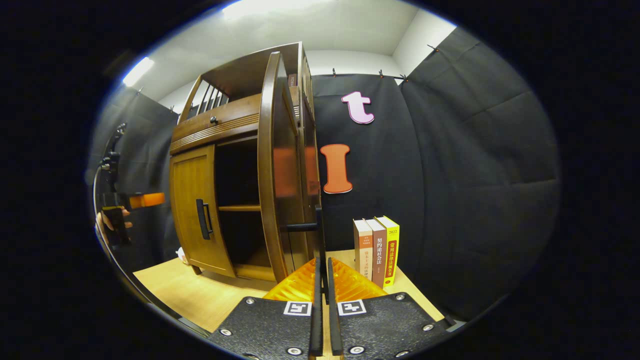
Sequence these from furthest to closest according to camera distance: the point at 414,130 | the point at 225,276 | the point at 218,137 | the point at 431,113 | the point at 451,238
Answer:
the point at 414,130 → the point at 431,113 → the point at 451,238 → the point at 225,276 → the point at 218,137

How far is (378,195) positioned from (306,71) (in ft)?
2.758

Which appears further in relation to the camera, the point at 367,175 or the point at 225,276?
the point at 367,175

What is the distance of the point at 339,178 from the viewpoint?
0.919 m

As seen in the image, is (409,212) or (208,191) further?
(409,212)

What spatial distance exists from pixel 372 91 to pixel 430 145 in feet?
1.927

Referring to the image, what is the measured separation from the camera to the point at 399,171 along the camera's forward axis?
0.893 metres

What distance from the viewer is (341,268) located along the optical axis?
0.355 ft

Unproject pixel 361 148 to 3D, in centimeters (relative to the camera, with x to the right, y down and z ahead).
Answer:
(24.3, -24.1, 91.9)

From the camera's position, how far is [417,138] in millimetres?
888

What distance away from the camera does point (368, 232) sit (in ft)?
1.423

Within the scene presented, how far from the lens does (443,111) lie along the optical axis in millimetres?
625

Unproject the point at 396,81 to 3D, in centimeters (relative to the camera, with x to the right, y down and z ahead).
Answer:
(62.3, -95.5, 95.8)

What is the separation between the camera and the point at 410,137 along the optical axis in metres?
0.889

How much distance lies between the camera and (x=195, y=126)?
1.366 ft

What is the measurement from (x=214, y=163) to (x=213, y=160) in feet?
0.042

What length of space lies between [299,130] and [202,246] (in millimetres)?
569
